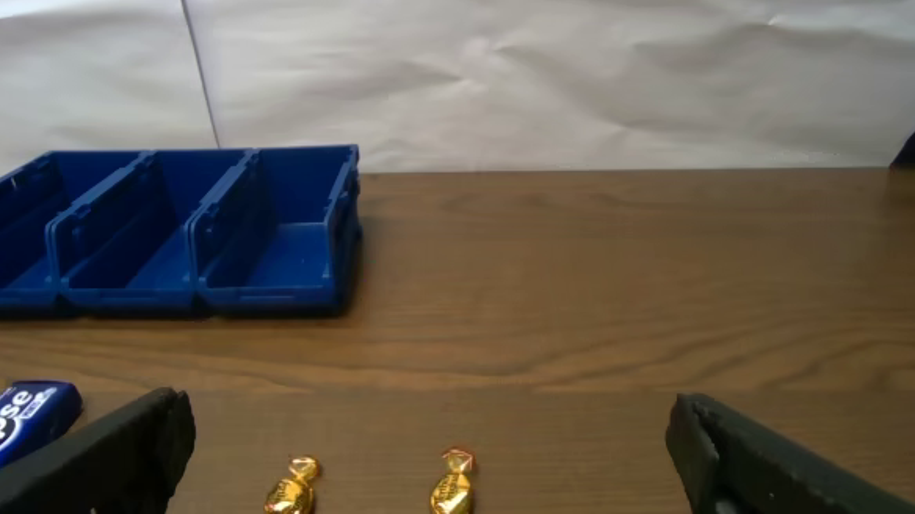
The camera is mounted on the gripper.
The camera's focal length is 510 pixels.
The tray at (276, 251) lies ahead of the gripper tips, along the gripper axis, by 0.331 m.
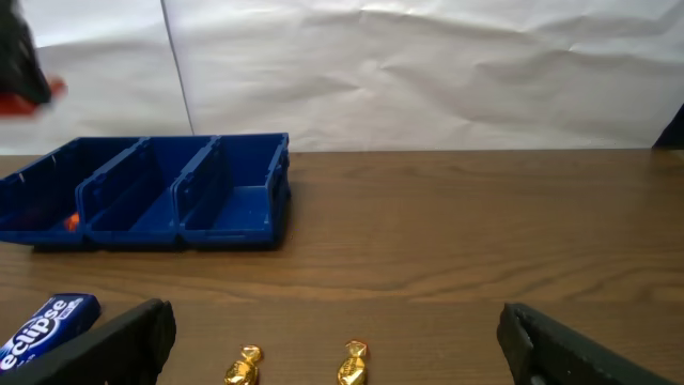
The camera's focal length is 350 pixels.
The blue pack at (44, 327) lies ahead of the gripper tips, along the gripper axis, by 0.114 m.
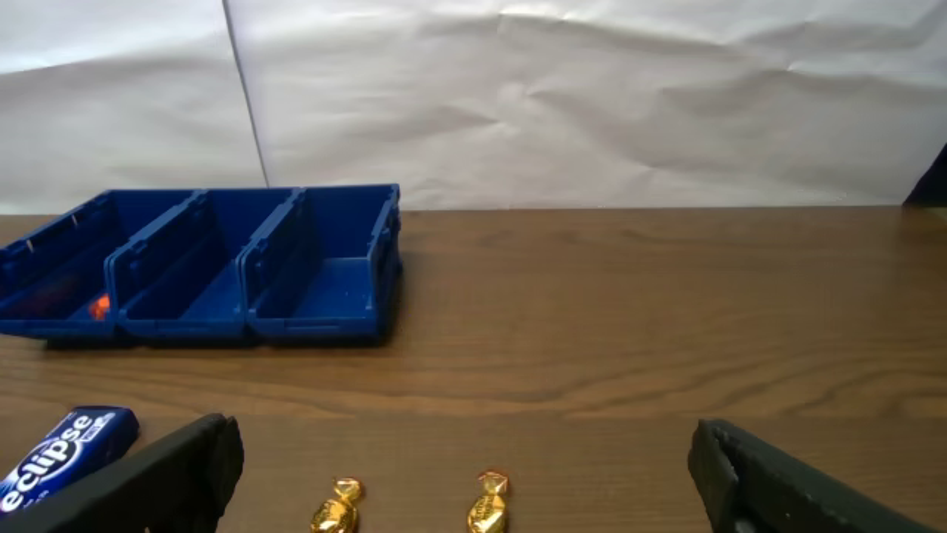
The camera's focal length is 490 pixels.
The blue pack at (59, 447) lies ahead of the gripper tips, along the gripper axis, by 0.118 m.
